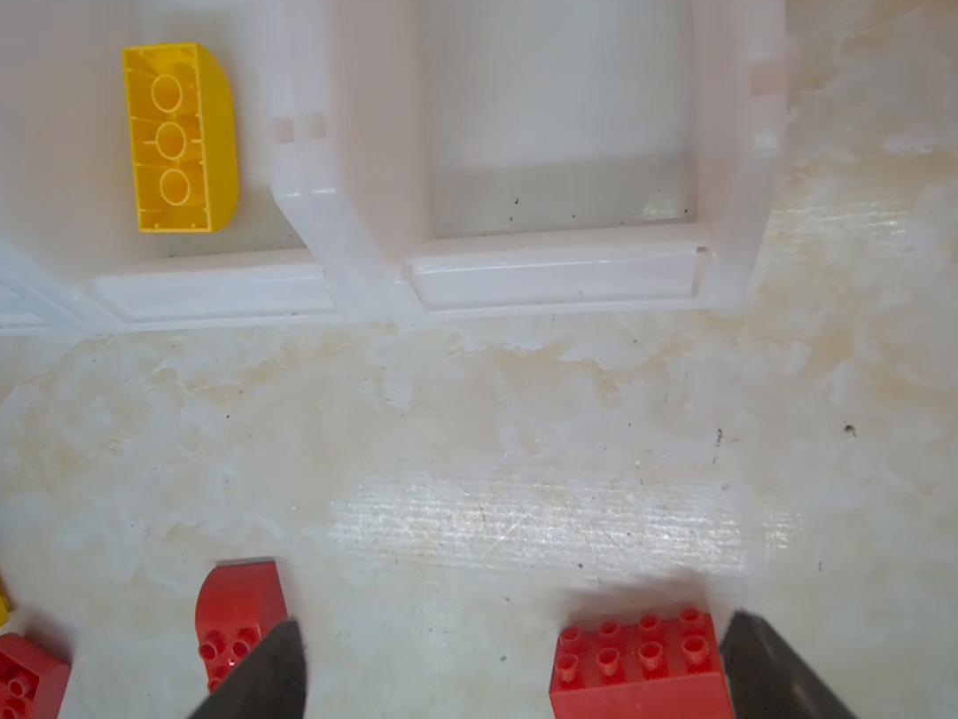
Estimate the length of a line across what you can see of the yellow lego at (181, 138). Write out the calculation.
Physical span ≈ 3.9 cm
Edge pixels: (131, 143), (235, 133)
Span in the image = √((235 - 131)² + (143 - 133)²) = 104 px
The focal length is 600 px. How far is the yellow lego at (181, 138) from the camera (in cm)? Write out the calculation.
Depth = focal length · physical span / span in the image = 600 · 3.9 / 104 = 22.5 cm
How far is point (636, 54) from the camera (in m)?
0.21
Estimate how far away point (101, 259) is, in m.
0.22
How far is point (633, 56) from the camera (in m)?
0.21
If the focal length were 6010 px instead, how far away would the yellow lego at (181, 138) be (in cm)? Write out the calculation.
Depth = focal length · physical span / span in the image = 6010 · 3.9 / 104 = 225.4 cm
